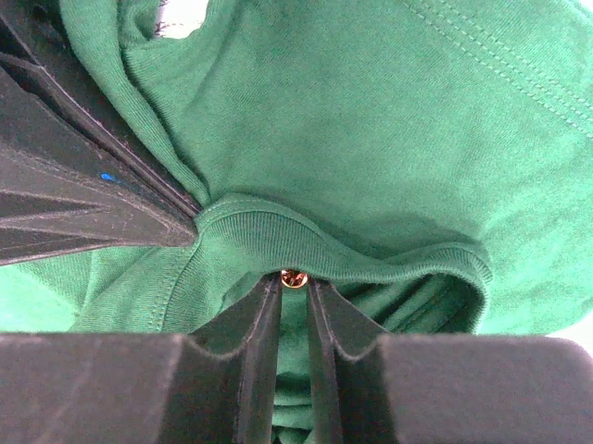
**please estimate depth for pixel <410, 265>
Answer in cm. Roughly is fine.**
12 cm

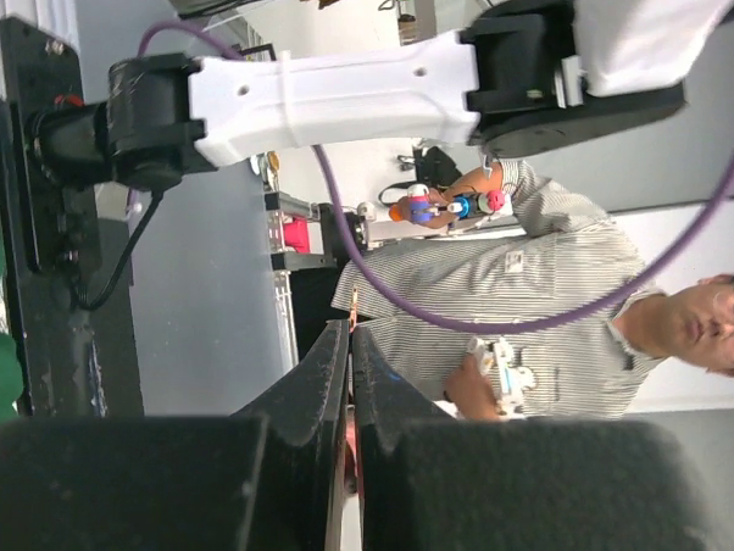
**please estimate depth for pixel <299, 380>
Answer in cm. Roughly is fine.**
9 cm

